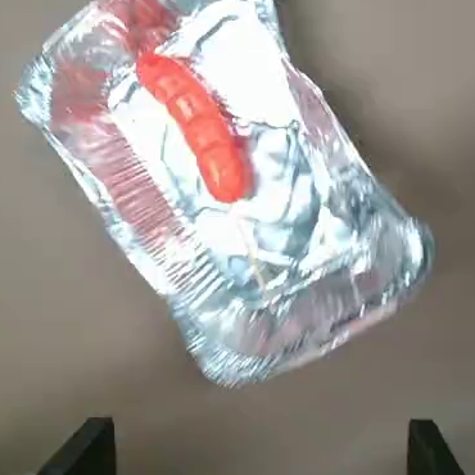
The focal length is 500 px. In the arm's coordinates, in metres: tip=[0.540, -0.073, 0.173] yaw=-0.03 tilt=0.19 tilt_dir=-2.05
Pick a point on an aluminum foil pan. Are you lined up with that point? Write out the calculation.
Aluminum foil pan: at (302, 259)
Spot straight below the gripper: (304, 264)
Error right in the image: about -0.001 m
Error up in the image: about 0.003 m
Image right, in the arm's axes = (cos(yaw), sin(yaw)) = (cos(-0.03), sin(-0.03)) = (1.000, -0.030)
Image up, in the arm's axes = (-sin(yaw), cos(yaw)) = (0.030, 1.000)
Move = error right * image right + error up * image up = -0.001 * (1.000, -0.030) + 0.003 * (0.030, 1.000) = (-0.001, 0.003) m
Goal = tip + move = (0.540, -0.073) + (-0.001, 0.003) = (0.539, -0.070) m
Length of the move = sqrt((-0.001)^2 + 0.003^2) = 0.003 m
Lined up (within 0.02 m)? 0.003 < 0.02, so yes
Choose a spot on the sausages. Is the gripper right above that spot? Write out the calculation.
Sausages: at (193, 125)
Spot straight below the gripper: (304, 264)
Error right in the image: about -0.067 m
Error up in the image: about 0.087 m
Image right, in the arm's axes = (cos(yaw), sin(yaw)) = (cos(-0.03), sin(-0.03)) = (1.000, -0.030)
Image up, in the arm's axes = (-sin(yaw), cos(yaw)) = (0.030, 1.000)
Move = error right * image right + error up * image up = -0.067 * (1.000, -0.030) + 0.087 * (0.030, 1.000) = (-0.064, 0.089) m
Goal = tip + move = (0.540, -0.073) + (-0.064, 0.089) = (0.476, 0.016) m
Length of the move = sqrt((-0.064)^2 + 0.089^2) = 0.110 m
Lined up (within 0.02 m)? 0.110 >= 0.02, so no
